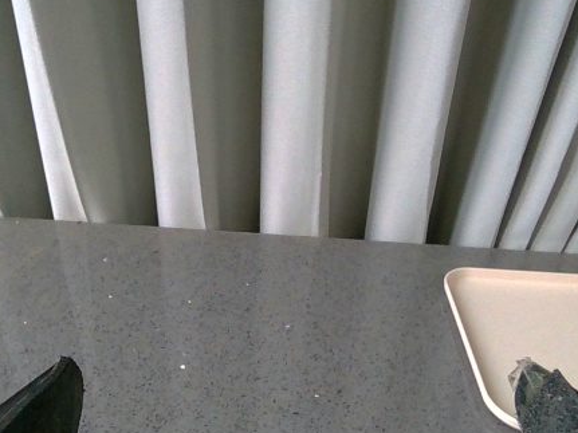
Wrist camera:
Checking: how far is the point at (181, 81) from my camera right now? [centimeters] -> That's 56.5 cm.
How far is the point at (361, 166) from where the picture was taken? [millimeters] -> It's 654 mm away.
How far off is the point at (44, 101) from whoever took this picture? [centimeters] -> It's roughly 57.5 cm from the lens.
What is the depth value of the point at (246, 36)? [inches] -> It's roughly 23.3 in from the lens.
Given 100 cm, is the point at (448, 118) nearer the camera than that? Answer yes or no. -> yes
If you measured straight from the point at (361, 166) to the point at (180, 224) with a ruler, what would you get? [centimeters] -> It's about 23.4 cm.
